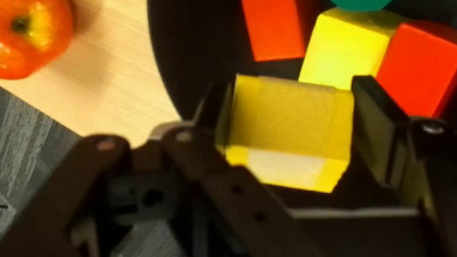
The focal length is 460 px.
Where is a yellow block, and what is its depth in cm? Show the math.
Pixel: (352, 34)
Opposite edges: (311, 36), (383, 57)
Span in pixels = √((383 - 311)² + (57 - 36)²) = 75 px
Actual span ≈ 3.2 cm
Distance from the camera = focal length · actual span / span in pixels = 460 · 3.2 / 75 = 19.6 cm
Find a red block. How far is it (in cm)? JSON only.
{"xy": [430, 53], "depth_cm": 18.2}
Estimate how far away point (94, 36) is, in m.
0.338
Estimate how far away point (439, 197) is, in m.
0.089
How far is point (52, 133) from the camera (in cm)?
195.5
